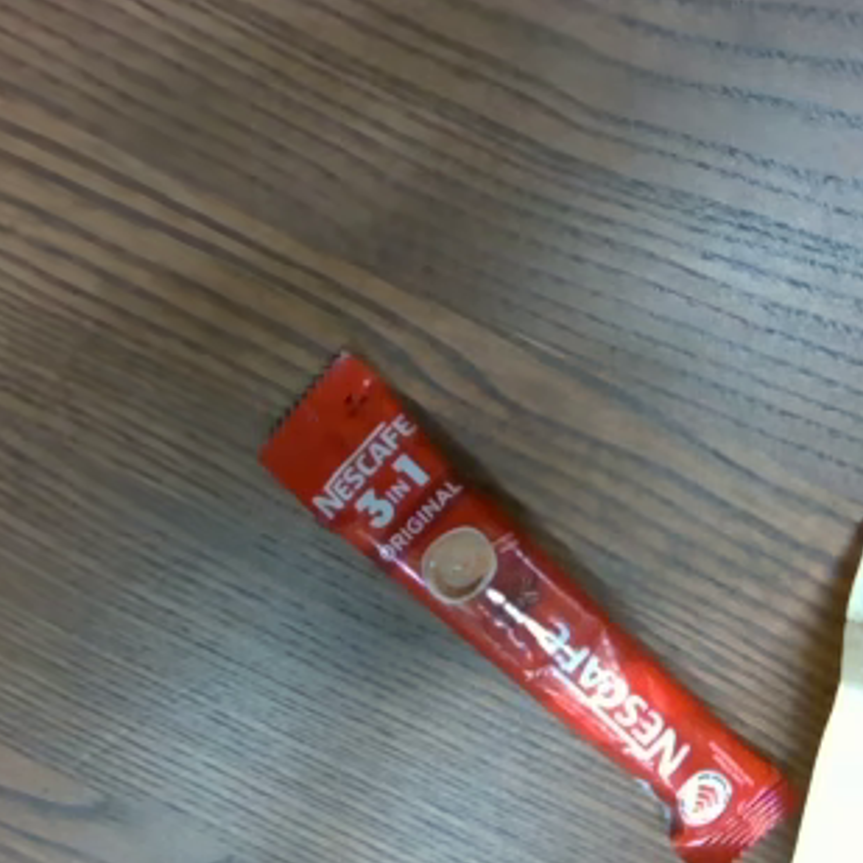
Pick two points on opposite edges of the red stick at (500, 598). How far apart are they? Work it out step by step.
Physical size ≈ 15.6 cm
Edges: (300, 399), (749, 846)
Size in pixels = √((749 − 300)² + (846 − 399)²) = 634 px
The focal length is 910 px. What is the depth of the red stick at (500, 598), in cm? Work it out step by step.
Distance from the camera = focal length × physical size ÷ size in pixels = 910 × 15.6 ÷ 634 = 22.4 cm
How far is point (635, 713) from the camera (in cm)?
21.7
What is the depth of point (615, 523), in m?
0.216
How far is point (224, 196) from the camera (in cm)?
20.3
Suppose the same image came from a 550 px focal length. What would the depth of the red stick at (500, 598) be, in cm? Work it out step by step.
Distance from the camera = focal length × physical size ÷ size in pixels = 550 × 15.6 ÷ 634 = 13.5 cm
